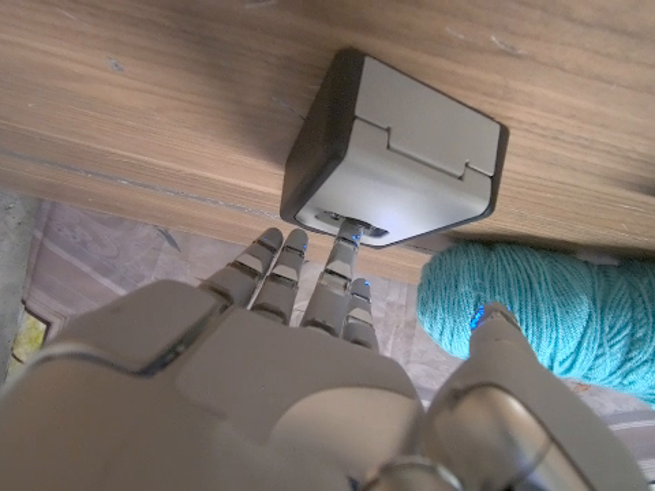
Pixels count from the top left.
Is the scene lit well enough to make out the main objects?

Yes, it is well lit

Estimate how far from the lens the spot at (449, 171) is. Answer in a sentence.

Along the camera's viewing axis, the spot at (449, 171) is 0.120 meters out.

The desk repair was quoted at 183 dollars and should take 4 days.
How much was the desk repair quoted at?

183 dollars

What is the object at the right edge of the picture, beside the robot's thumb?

A skein of turquoise yarn

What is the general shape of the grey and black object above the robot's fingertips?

Boxy, with rounded edges

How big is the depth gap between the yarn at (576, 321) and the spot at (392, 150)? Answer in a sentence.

The extra depth of the yarn at (576, 321) over the spot at (392, 150) is 0.117 meters.

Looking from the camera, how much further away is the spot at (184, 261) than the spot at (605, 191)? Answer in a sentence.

Depth-wise, the spot at (184, 261) exceeds the spot at (605, 191) by 0.433 meters.

